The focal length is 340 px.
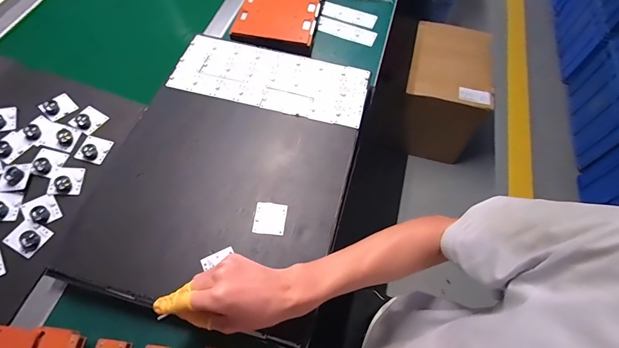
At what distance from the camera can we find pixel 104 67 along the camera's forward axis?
123.0 cm

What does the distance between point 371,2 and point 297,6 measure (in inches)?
7.66

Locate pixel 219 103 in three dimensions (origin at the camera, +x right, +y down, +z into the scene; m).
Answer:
(-0.159, -0.124, 0.600)

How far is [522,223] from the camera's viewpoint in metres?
0.36

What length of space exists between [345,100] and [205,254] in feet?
1.15

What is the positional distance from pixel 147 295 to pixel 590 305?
0.46 metres

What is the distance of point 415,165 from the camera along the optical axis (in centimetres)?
142.6

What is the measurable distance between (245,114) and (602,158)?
1.29 m

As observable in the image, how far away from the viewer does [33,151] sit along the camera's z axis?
21.95 inches

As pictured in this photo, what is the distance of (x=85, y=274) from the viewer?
452mm

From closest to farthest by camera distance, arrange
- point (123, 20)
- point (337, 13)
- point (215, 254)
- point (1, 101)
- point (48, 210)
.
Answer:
1. point (215, 254)
2. point (48, 210)
3. point (1, 101)
4. point (337, 13)
5. point (123, 20)

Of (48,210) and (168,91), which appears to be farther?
(168,91)

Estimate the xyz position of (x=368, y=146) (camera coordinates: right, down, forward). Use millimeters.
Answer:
(246, -117, 1430)

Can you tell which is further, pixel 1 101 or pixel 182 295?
pixel 1 101

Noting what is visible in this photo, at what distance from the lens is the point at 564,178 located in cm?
133.4

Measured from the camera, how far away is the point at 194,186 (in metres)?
0.54

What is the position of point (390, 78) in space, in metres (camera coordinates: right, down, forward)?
(0.270, -0.317, 1.134)

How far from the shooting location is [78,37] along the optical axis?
1141mm

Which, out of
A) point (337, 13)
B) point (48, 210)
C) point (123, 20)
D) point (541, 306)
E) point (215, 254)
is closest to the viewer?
point (541, 306)

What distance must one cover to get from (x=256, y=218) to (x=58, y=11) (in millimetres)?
1076

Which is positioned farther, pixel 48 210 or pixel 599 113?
pixel 599 113

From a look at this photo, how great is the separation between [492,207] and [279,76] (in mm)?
416

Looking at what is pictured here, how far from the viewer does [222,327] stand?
0.36 metres
